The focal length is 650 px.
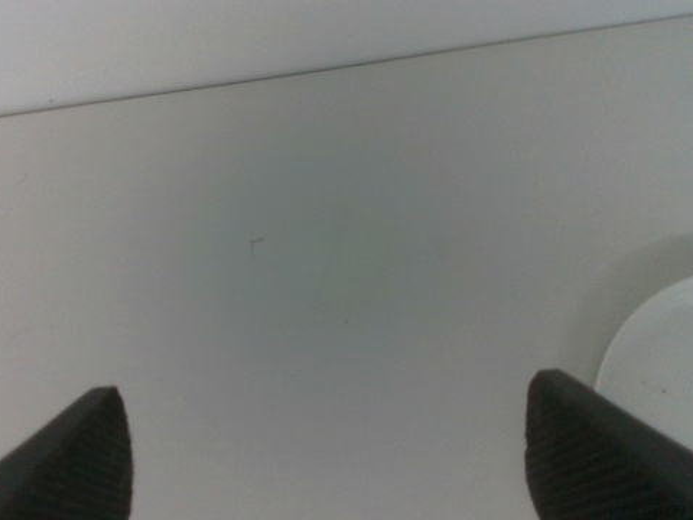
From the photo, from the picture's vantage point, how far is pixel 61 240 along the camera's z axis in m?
0.394

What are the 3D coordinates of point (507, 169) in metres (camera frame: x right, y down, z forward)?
(0.104, -0.058, 0.430)

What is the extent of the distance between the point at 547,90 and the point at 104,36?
11.37 inches

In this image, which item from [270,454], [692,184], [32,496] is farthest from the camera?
[692,184]

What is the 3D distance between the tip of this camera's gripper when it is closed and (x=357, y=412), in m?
0.251

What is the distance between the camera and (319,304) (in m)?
0.386

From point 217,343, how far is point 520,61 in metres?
0.284

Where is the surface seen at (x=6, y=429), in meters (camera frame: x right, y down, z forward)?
(-0.185, 0.092, 0.348)

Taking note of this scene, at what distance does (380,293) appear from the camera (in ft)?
1.288

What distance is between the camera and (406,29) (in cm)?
42.9

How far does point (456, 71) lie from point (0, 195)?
0.312 meters

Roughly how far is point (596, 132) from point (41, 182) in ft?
1.191

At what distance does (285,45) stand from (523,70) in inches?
6.60

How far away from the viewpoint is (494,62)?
46.2 centimetres

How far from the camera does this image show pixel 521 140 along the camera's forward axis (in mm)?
439

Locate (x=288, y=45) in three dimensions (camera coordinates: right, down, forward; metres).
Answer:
(-0.037, -0.136, 0.415)

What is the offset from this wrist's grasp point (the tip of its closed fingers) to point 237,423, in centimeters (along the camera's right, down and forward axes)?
(-5.8, 5.9, 23.7)

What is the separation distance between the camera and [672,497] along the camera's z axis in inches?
3.10

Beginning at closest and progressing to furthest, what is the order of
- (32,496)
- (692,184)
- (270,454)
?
1. (32,496)
2. (270,454)
3. (692,184)

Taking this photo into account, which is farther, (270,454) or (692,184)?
(692,184)

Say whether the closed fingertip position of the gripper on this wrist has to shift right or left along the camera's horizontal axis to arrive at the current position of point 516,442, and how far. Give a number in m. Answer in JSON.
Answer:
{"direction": "right", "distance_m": 0.095}

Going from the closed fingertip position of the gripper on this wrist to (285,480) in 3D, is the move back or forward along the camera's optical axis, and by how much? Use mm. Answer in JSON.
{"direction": "forward", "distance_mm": 228}

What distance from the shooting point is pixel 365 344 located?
380 mm

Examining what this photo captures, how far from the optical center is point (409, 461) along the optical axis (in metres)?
0.358

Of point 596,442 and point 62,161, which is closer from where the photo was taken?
point 596,442

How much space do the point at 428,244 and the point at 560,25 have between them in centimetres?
18.7

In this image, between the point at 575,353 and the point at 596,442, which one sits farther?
the point at 575,353
